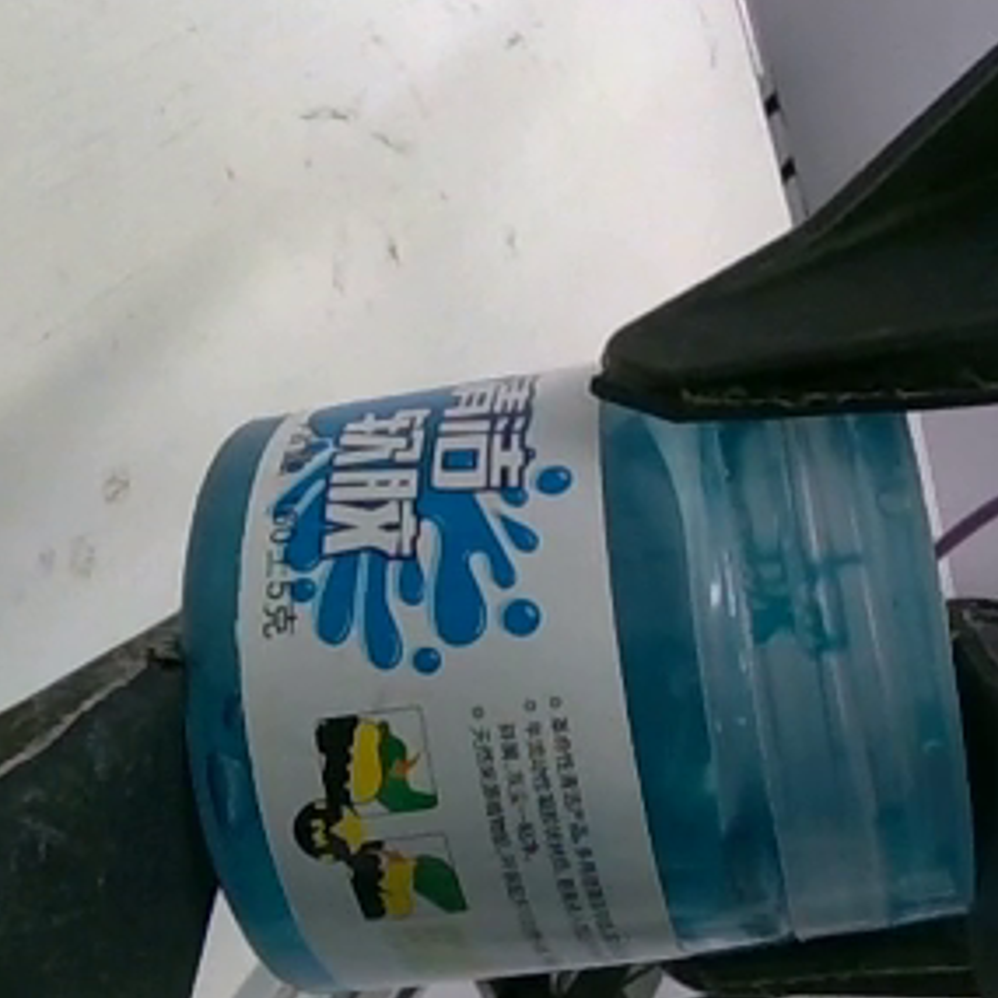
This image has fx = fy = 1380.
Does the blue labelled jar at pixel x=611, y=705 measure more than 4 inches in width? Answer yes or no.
no
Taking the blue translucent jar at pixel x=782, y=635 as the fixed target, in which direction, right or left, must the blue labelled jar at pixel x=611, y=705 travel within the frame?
right
